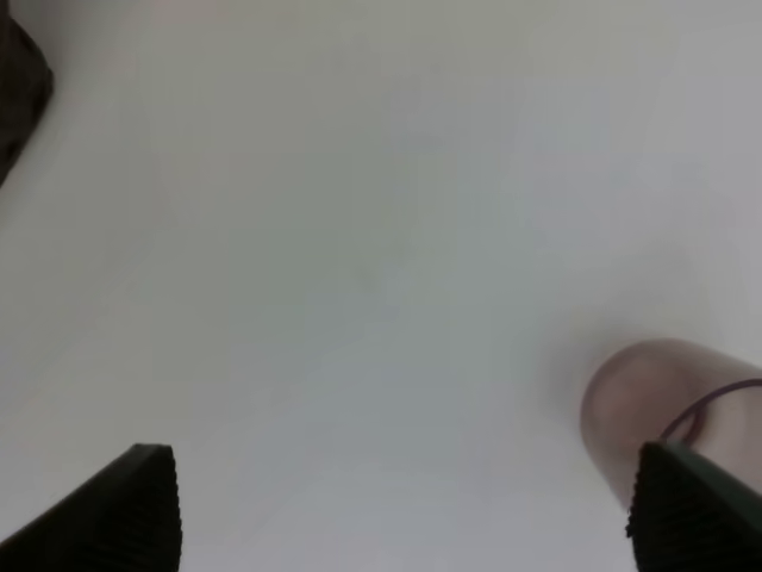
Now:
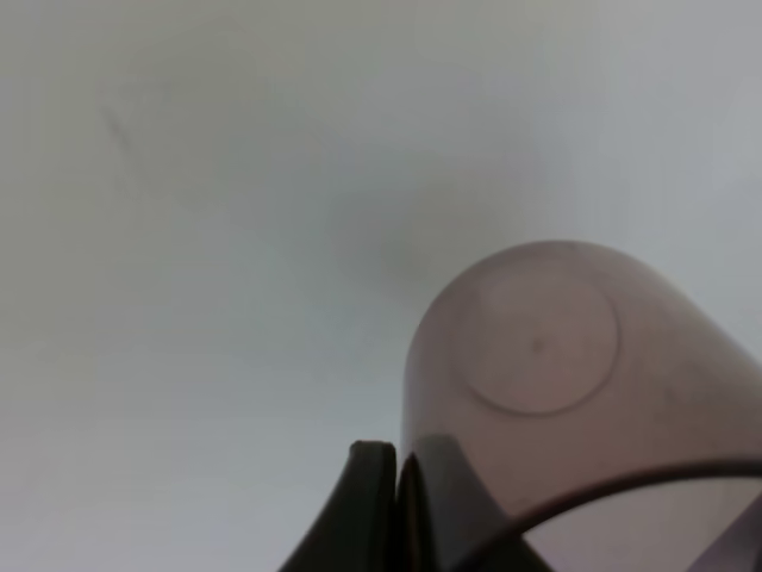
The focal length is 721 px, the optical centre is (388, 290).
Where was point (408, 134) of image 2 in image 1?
[527, 282]
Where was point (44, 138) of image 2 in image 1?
[302, 286]
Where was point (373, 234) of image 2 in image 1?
[503, 349]
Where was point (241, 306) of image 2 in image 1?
[412, 399]
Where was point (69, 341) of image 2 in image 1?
[300, 420]
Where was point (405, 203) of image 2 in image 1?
[525, 328]
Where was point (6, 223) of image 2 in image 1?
[272, 339]
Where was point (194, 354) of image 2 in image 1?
[379, 433]
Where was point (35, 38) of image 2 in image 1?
[305, 228]
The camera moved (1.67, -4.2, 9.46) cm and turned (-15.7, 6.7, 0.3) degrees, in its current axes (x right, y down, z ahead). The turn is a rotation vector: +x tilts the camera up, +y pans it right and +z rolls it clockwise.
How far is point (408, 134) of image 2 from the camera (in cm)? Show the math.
In image 1: (527, 282)
Lens distortion: small
With the camera's turn undone = (527, 282) rotated by (15.7, -6.7, -0.3) degrees = (444, 80)
Shift in y = 80 - 134 = -54 px
Pixels from centre = 80 - 290 = -210 px
Depth = (focal length * move down - pixels from centre * move ahead) / shift = (721 * (-4.2) - (-210) * 9.46) / (-54) = (-3028.2 - (-1986.6)) / (-54) = -1041.6 / (-54) = 19.3 cm
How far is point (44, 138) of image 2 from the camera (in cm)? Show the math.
In image 1: (302, 286)
Lens distortion: small
With the camera's turn undone = (302, 286) rotated by (15.7, -6.7, -0.3) degrees = (208, 81)
Shift in x = 208 - 44 = 164 px
Pixels from centre = 208 - 388 = -180 px
Depth = (focal length * move right - pixels from centre * move ahead) / shift = (721 * 1.67 - (-180) * 9.46) / 164 = (1204.07 - (-1702.8)) / 164 = 2906.87 / 164 = 17.7 cm
